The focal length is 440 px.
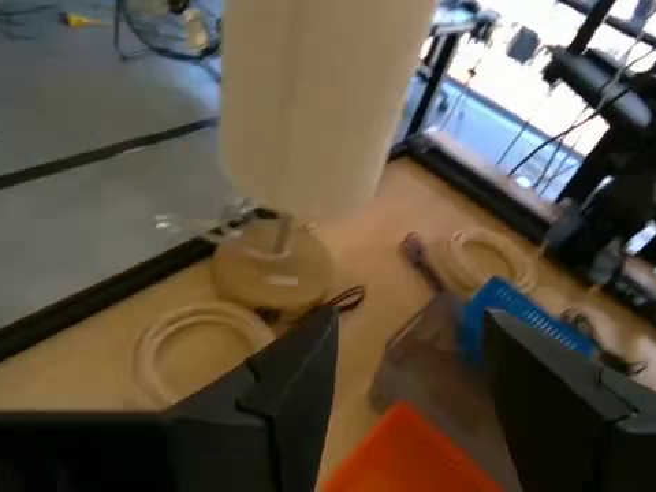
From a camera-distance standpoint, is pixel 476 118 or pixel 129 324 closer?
pixel 129 324

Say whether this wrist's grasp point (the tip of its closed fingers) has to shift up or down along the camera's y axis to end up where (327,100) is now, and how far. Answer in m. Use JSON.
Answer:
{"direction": "up", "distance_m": 0.123}

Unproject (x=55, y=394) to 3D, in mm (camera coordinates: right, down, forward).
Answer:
(-237, 130, 404)

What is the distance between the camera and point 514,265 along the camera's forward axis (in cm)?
68.9

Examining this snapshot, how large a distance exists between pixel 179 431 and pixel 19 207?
1909 millimetres

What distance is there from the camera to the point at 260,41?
0.983 ft

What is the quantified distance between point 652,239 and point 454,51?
1.600 m

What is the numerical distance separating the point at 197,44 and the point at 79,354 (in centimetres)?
270.7

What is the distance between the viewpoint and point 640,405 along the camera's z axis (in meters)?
0.058

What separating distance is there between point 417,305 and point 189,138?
1.835m

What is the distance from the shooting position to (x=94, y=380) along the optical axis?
0.420 meters

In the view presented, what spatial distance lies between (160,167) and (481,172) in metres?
1.505

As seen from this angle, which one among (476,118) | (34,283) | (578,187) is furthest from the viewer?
(476,118)

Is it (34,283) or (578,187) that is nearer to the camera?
(578,187)

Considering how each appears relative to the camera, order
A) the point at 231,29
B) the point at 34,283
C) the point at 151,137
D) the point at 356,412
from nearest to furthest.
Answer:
the point at 231,29 → the point at 356,412 → the point at 34,283 → the point at 151,137

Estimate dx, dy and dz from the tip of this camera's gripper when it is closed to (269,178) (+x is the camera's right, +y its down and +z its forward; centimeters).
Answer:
(-6.6, -7.5, 25.8)

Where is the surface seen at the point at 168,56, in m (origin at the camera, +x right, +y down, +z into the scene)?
(-0.913, -1.094, 2.645)

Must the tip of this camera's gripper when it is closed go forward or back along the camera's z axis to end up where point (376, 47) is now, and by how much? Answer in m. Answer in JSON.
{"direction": "forward", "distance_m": 0.185}

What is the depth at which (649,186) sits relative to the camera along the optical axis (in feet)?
1.997

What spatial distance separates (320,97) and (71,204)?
5.435 feet

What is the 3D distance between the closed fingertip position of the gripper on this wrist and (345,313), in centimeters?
44.0

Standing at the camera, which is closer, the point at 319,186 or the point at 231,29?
the point at 231,29

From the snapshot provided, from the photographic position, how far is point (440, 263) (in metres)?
0.653

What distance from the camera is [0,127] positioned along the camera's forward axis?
74.29 inches

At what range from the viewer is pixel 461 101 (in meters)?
2.797

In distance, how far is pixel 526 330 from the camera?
8.9cm

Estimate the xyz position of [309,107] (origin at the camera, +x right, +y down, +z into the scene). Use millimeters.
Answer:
(-12, -98, 317)
